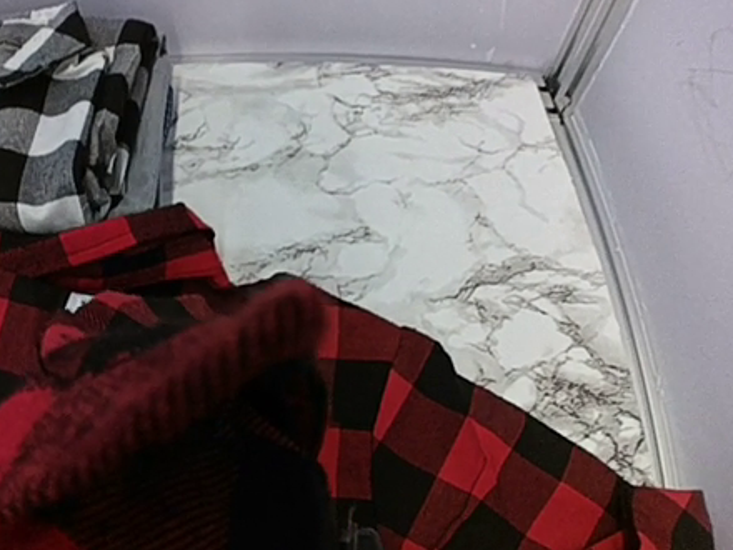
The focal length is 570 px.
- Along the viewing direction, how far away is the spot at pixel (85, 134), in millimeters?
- About 290 mm.
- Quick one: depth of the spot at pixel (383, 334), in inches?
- 13.9 in.
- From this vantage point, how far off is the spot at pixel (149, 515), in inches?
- The spot at pixel (149, 515) sits about 2.6 in away.
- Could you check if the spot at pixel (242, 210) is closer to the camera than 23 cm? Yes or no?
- no
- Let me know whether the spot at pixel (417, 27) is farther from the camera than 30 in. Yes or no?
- no
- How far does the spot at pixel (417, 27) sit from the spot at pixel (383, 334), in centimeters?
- approx 29.1 cm
